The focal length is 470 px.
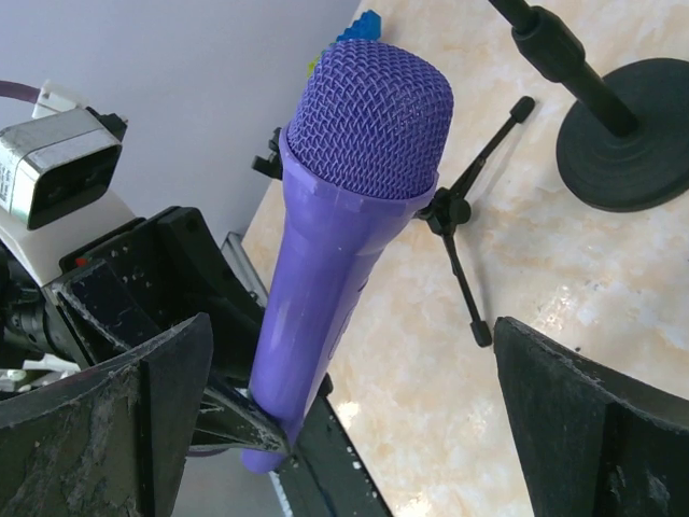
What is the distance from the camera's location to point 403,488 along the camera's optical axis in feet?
1.345

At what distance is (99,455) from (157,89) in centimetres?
69.1

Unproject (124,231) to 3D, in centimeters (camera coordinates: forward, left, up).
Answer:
(23.5, 10.9, 1.4)

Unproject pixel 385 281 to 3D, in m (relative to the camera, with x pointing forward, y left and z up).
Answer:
(0.495, -0.045, -0.025)

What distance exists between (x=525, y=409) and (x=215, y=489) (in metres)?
0.568

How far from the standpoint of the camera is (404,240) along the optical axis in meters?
0.488

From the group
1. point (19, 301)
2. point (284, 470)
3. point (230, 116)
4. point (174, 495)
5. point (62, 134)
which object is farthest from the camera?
point (230, 116)

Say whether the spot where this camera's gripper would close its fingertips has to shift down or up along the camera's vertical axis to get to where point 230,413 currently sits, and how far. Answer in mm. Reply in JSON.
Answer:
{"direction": "down", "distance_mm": 49}

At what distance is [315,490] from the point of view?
491 millimetres

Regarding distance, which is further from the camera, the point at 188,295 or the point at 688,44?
the point at 688,44

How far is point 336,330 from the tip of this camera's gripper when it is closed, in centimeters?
3.0

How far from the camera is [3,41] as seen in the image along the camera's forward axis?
0.582 metres

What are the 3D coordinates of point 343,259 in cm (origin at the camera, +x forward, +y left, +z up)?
(14.8, 0.0, 0.0)

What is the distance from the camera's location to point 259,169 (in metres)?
0.322

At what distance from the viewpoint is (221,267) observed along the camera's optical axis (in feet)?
0.827

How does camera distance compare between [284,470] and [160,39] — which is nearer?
[284,470]

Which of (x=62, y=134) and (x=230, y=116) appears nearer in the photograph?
(x=62, y=134)

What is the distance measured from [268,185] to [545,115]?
20.90 inches

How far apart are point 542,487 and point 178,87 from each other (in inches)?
28.15

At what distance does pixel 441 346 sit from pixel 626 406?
0.345 metres

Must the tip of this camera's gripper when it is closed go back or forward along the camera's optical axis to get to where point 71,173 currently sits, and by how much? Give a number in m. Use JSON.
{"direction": "forward", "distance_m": 0.045}

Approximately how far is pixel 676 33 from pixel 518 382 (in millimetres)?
333

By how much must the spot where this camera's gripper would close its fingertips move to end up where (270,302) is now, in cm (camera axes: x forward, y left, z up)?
(3.1, 3.1, 0.5)

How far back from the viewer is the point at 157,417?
11.0 cm

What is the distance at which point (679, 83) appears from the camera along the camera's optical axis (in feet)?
0.972

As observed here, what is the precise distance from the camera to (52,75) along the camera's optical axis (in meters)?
0.619

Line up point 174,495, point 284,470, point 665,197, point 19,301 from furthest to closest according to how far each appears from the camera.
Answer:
point 284,470 → point 665,197 → point 19,301 → point 174,495
